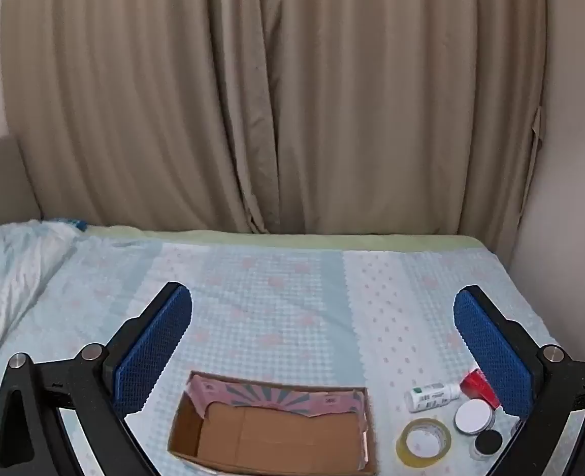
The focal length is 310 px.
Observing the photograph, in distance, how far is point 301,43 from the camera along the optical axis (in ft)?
2.39

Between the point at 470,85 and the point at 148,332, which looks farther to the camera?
the point at 470,85

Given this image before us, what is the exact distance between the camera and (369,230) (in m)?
0.99

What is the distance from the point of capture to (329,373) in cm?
58.1

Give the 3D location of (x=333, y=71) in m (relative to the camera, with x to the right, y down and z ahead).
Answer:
(0.107, -0.448, 0.756)

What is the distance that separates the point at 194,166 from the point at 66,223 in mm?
620

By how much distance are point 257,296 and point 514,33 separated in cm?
106.4

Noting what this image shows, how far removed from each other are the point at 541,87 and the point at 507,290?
0.62m

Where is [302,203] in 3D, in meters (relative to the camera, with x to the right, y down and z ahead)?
(0.034, -0.114, 1.022)

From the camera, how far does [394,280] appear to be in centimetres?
77.6

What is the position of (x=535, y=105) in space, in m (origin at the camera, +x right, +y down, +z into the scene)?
(0.721, -0.375, 0.657)

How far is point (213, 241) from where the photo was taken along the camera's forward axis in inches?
38.96

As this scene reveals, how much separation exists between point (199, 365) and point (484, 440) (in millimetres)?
570

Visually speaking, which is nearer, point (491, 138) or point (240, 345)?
point (240, 345)

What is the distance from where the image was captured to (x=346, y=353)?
2.024 ft

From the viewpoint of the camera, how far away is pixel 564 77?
0.53 meters

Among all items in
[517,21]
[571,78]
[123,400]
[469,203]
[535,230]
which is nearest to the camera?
[123,400]

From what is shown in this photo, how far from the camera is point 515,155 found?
79.0 centimetres

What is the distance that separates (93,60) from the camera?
75.4 cm

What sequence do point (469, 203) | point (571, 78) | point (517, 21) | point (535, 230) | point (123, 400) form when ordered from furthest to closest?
point (469, 203)
point (535, 230)
point (517, 21)
point (571, 78)
point (123, 400)

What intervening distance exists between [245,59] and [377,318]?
76.2 centimetres

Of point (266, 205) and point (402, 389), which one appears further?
point (266, 205)

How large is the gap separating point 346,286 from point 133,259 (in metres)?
0.66
